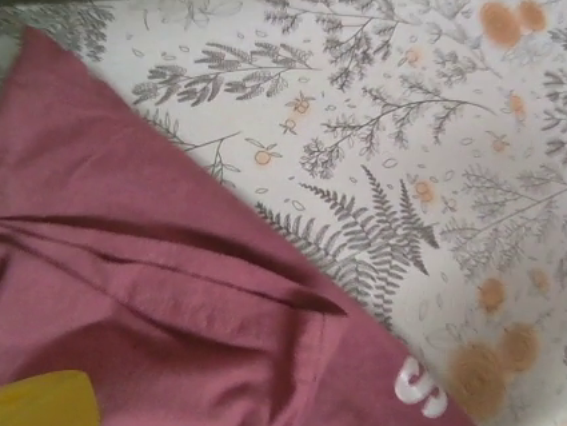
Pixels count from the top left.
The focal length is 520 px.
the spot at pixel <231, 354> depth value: 243 millimetres
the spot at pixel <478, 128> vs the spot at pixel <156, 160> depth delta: 91 millimetres
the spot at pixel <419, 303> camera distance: 308 millimetres
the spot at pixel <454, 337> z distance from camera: 311 millimetres
